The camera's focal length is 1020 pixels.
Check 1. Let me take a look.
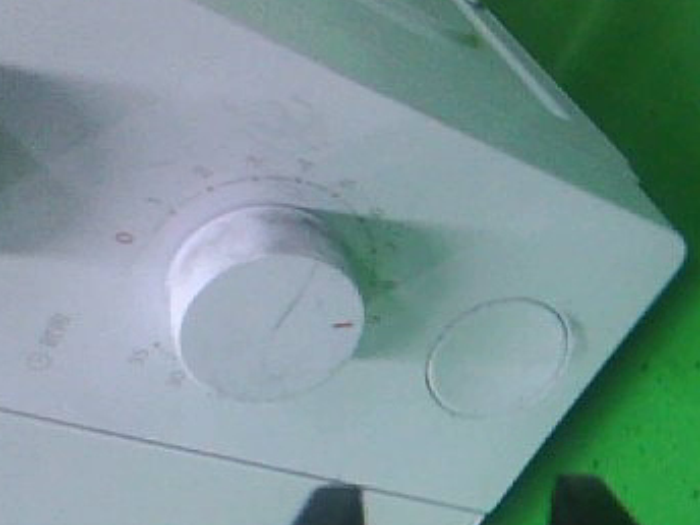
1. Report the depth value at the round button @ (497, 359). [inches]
around 9.1 inches
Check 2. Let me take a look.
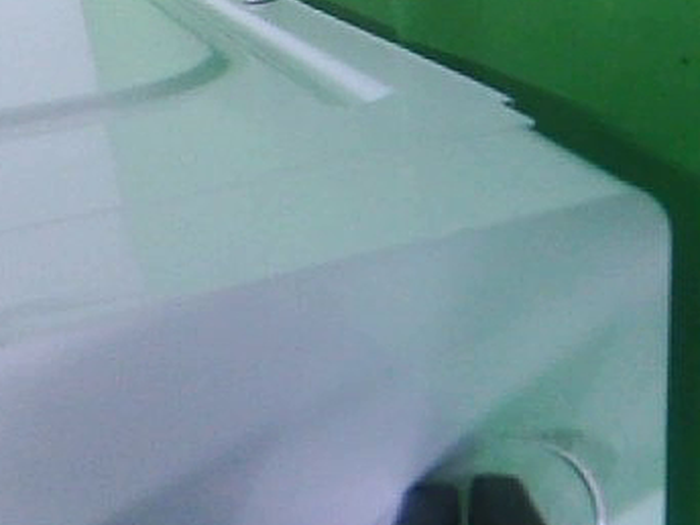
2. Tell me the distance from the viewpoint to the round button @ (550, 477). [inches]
around 4.7 inches
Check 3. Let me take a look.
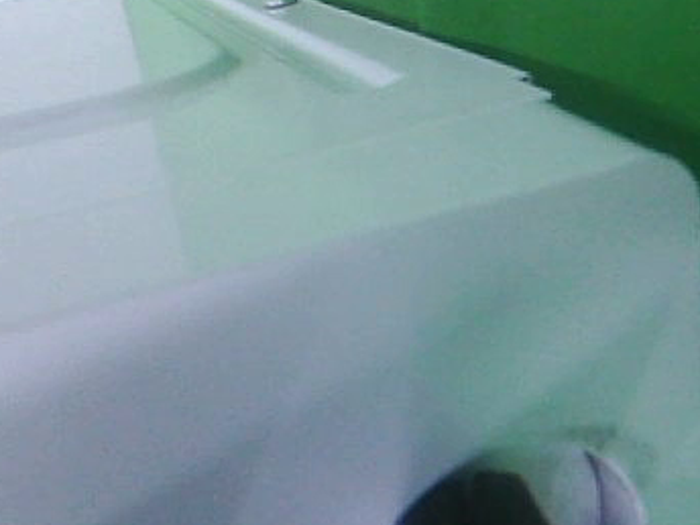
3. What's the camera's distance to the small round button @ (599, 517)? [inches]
around 4.4 inches
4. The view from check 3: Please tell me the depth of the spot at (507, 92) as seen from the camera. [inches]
around 5.5 inches
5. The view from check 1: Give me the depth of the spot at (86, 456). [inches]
around 8.9 inches
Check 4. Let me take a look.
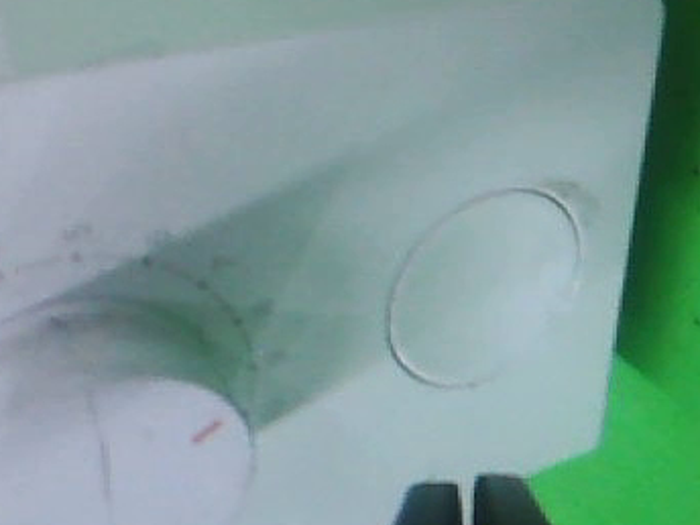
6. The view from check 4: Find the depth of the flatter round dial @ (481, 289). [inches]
around 5.8 inches
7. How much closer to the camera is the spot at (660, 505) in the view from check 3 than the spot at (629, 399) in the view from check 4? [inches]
3.1 inches
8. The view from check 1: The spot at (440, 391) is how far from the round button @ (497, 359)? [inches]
around 0.6 inches
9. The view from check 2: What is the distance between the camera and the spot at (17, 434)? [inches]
around 3.8 inches
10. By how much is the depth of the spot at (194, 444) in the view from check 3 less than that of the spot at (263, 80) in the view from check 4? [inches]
0.9 inches
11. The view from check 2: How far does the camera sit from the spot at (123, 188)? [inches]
around 5.1 inches
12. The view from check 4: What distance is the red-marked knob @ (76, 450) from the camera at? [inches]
around 4.5 inches
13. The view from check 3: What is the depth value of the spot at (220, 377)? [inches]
around 3.7 inches
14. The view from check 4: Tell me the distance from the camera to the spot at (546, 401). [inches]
around 6.6 inches
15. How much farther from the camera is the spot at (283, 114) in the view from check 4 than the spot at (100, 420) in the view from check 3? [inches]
1.1 inches
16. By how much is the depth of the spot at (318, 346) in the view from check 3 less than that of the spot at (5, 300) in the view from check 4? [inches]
0.9 inches
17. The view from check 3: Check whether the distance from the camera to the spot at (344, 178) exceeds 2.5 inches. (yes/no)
yes
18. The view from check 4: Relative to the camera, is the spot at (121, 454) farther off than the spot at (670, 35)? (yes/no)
no
